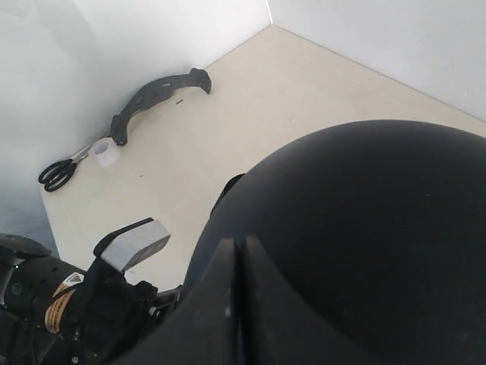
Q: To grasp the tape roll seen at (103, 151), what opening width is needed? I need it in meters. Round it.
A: 0.05 m
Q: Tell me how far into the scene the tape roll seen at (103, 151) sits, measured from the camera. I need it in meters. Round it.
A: 0.78 m
